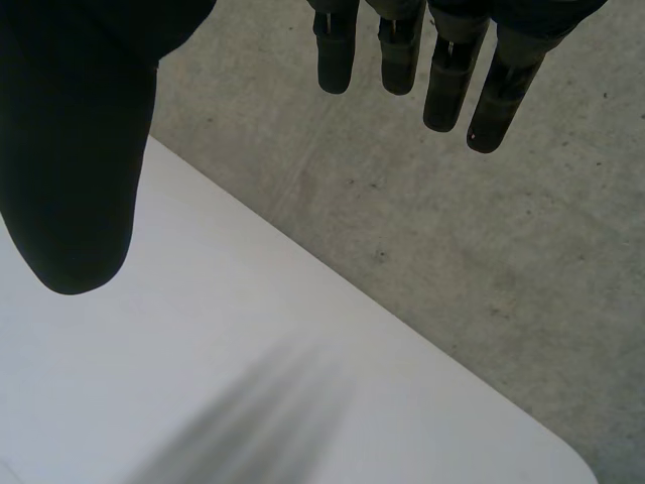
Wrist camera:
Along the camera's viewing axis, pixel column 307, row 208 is 0.728 metres out.
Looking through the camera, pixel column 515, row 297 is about 0.620 metres away.
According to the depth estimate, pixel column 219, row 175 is 0.787 metres from the camera.
